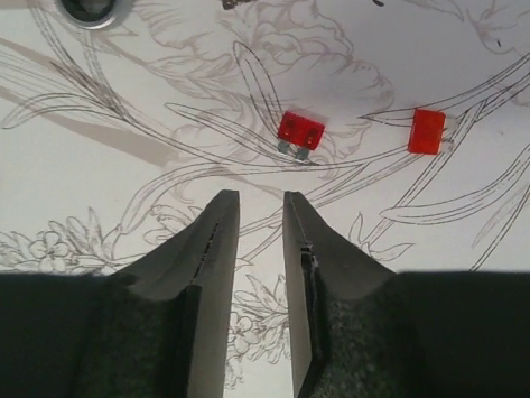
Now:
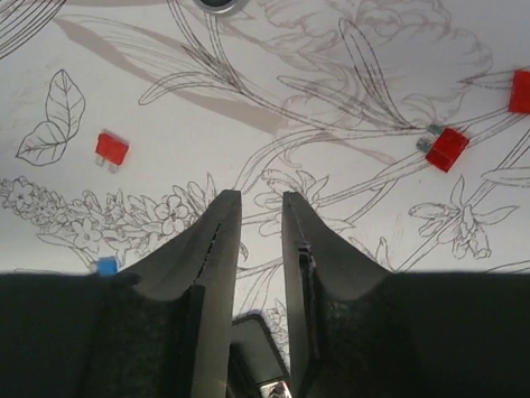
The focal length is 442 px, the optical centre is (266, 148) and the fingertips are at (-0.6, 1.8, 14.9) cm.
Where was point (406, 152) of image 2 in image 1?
[305, 189]
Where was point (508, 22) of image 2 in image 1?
[410, 57]
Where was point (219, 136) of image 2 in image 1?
[100, 167]
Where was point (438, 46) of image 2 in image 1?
[340, 78]
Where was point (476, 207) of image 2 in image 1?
[374, 245]
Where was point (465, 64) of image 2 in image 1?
[366, 99]
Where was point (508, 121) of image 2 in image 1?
[406, 160]
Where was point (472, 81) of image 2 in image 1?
[373, 117]
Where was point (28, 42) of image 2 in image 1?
out of view
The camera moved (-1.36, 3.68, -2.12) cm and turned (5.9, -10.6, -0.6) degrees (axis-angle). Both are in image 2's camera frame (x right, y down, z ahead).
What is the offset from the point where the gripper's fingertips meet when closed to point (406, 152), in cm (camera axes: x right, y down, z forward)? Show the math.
In image 1: (305, 189)
Lens distortion: small
Corrected for the turn = (305, 189) rotated by (-5.9, 10.6, 0.6) degrees = (390, 239)
Shift in y = 239 − 152 = 87 px
Pixels from centre = 239 − 148 = 91 px
Depth = (focal length × move down − pixels from centre × move ahead) / shift = (442 × 3.68 − 91 × (-2.12)) / 87 = (1626.56 − (-192.92)) / 87 = 1819.48 / 87 = 20.9 cm
Right of the camera = (x − centre x) × depth / focal length = (406 − 266) × 20.9 / 442 = 6.6 cm
Down from the camera = (y − centre y) × depth / focal length = (152 − 148) × 20.9 / 442 = 0.2 cm
Offset = (right, down, depth) − fingertips = (6.6, 0.2, 20.9) − (-0.6, 1.8, 14.9) = (7.2, -1.6, 6.0) cm
Would the fingertips close on that exact spot? no
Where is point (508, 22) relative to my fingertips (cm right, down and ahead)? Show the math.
In image 1: (410, 57)
Lens distortion: small
Corrected for the turn = (410, 57) rotated by (-5.9, 10.6, 0.6) degrees = (505, 100)
Shift in y = 100 − 22 = 78 px
Pixels from centre = 100 − 148 = -48 px
Depth = (focal length × move down − pixels from centre × move ahead) / shift = (442 × 3.68 − (-48) × (-2.12)) / 78 = (1626.56 − 101.76) / 78 = 1524.8 / 78 = 19.5 cm
Right of the camera = (x − centre x) × depth / focal length = (508 − 266) × 19.5 / 442 = 10.7 cm
Down from the camera = (y − centre y) × depth / focal length = (22 − 148) × 19.5 / 442 = -5.6 cm
Offset = (right, down, depth) − fingertips = (10.7, -5.6, 19.5) − (-0.6, 1.8, 14.9) = (11.3, -7.4, 4.6) cm
Would the fingertips close on that exact spot? no
